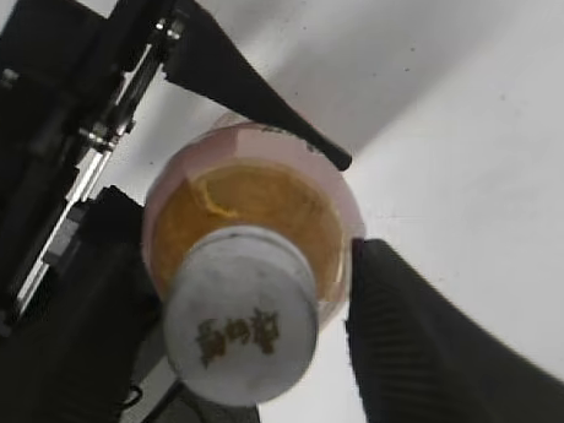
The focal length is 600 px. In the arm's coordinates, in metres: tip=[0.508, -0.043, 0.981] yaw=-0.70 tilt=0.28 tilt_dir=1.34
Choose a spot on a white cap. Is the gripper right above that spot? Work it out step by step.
White cap: pixel (240, 313)
Going straight down, the gripper lands at: (243, 287)
Offset right in the image ≈ 0.002 m
Offset up in the image ≈ 0.003 m
Image right, in the arm's axes = (cos(yaw), sin(yaw)) = (cos(-0.70), sin(-0.70)) = (0.765, -0.644)
Image up, in the arm's axes = (-sin(yaw), cos(yaw)) = (0.644, 0.765)
Move = offset right × image right + offset up × image up = 0.002 × (0.765, -0.644) + 0.003 × (0.644, 0.765) = (0.003, 0.001) m
Target = tip + move = (0.508, -0.043) + (0.003, 0.001) = (0.511, -0.042) m
Distance to move = √(0.003² + 0.001²) = 0.003 m
Lined up (within 0.02 m)? 0.003 < 0.02, so yes
